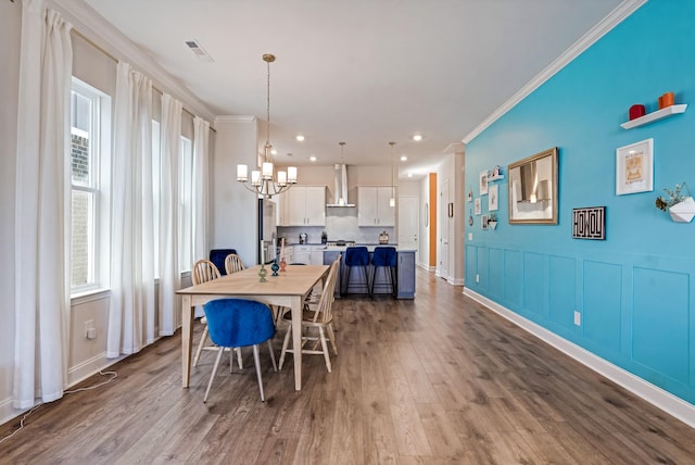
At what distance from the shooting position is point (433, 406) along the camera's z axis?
7.58 feet

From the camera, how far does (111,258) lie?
3008 millimetres

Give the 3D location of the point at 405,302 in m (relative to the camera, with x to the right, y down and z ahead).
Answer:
(0.98, 1.18, 5.64)

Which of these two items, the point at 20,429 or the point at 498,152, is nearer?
the point at 20,429

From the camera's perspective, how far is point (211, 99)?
4516mm

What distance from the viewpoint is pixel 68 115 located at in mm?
2494

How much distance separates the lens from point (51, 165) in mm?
2301

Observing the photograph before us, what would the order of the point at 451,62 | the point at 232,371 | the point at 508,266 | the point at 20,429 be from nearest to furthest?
the point at 20,429 < the point at 232,371 < the point at 451,62 < the point at 508,266

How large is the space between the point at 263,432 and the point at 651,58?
3684 mm

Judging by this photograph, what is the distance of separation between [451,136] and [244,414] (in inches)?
218

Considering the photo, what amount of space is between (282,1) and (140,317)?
3151 mm

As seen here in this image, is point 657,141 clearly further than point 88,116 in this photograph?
No

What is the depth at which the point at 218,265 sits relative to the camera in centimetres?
487

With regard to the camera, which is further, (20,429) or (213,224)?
(213,224)

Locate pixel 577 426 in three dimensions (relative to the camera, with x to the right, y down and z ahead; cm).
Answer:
(144, 121, 208)

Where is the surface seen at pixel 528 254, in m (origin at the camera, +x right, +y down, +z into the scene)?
(2.21, 0.27, 4.08)

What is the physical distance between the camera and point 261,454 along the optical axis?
1.81 meters

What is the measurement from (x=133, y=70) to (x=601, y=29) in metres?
4.26

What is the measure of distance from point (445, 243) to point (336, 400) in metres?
6.23

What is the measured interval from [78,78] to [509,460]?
4022 mm

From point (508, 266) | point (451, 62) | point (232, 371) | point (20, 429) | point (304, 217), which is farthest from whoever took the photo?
point (304, 217)

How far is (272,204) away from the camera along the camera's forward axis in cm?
645

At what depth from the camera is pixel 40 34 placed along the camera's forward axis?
2.23 metres
